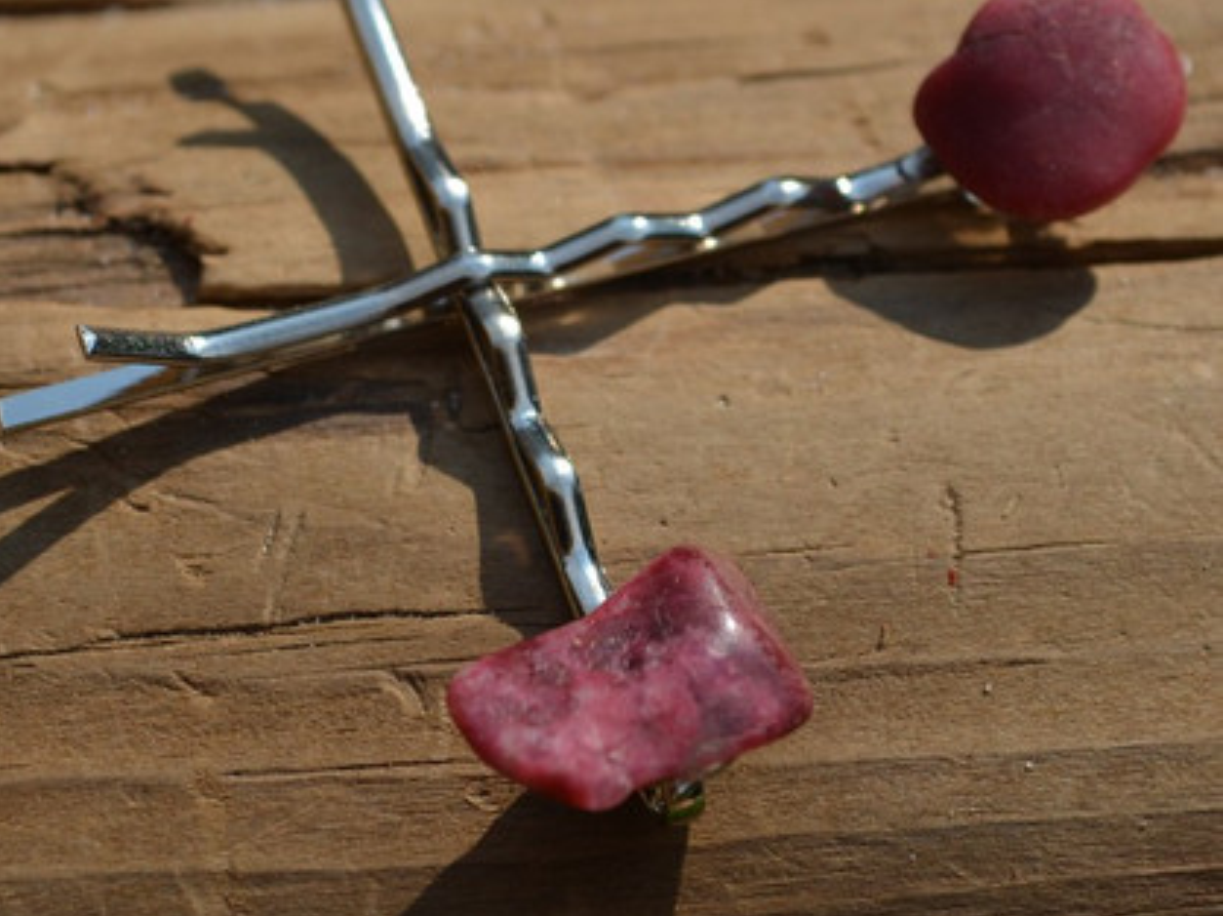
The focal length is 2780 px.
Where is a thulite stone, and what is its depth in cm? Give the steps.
Pixel: (636, 689)
Opposite edges: (466, 738), (782, 645)
Size in pixels = sqrt((782 - 466)^2 + (738 - 645)^2) = 329 px
Actual size ≈ 1.5 cm
Distance from the camera = focal length * actual size / size in pixels = 2780 * 1.5 / 329 = 12.7 cm
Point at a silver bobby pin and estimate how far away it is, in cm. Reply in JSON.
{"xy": [460, 235], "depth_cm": 14.5}
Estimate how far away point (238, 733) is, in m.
0.13
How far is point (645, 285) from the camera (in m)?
0.15
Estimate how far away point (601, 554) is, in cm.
13.8
